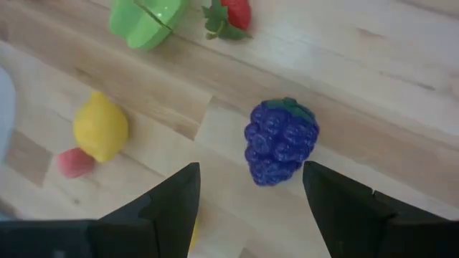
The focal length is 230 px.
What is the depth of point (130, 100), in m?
0.22
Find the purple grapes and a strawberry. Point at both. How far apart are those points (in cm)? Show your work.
Purple grapes: at (282, 140), depth ≈ 14.3 cm
Strawberry: at (231, 14), depth ≈ 16.2 cm
Gap in the image plane ≈ 9.2 cm
Depth gap = 16.2 - 14.3 = 1.9 cm
Straight-line distance = sqrt(gap in the image plane^2 + depth gap^2) = sqrt(9.2^2 + 1.9^2) = 9.4 cm
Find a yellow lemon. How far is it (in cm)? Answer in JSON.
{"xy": [100, 128], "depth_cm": 19.1}
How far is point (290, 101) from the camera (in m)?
0.15
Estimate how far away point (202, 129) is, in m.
0.20
